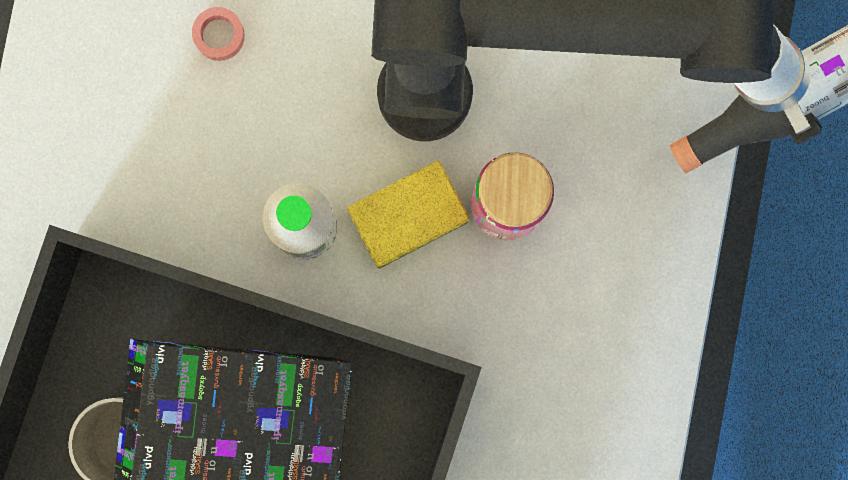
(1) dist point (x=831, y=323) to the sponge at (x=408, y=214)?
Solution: Estimated: 0.54 m.
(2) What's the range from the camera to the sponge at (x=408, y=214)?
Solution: 1.65 m.
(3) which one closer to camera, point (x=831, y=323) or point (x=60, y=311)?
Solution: Point (x=60, y=311) is nearer the lens.
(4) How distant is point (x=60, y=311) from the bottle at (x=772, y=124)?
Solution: ~0.68 m
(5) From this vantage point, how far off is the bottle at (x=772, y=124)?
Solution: 1.55 m.
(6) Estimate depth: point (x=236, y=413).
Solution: It's about 1.52 m away.
